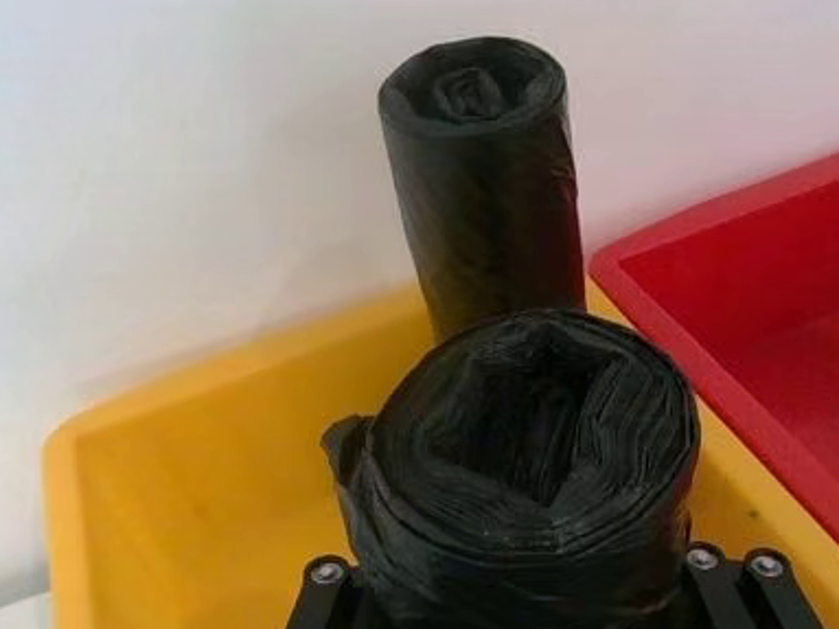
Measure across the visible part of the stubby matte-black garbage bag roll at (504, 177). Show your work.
Physical size ~ 4.0 cm
Edges: (400, 200), (573, 162)
Apparent size = sqrt((573 - 400)**2 + (200 - 162)**2) = 177 px
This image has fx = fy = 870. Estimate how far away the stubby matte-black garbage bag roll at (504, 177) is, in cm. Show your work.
Distance from the camera = focal length * physical size / apparent size = 870 * 4.0 / 177 = 19.7 cm
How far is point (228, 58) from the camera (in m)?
0.227
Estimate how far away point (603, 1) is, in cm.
25.7
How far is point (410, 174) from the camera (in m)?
0.188
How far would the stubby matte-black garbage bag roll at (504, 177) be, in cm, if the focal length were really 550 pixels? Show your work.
Distance from the camera = focal length * physical size / apparent size = 550 * 4.0 / 177 = 12.4 cm
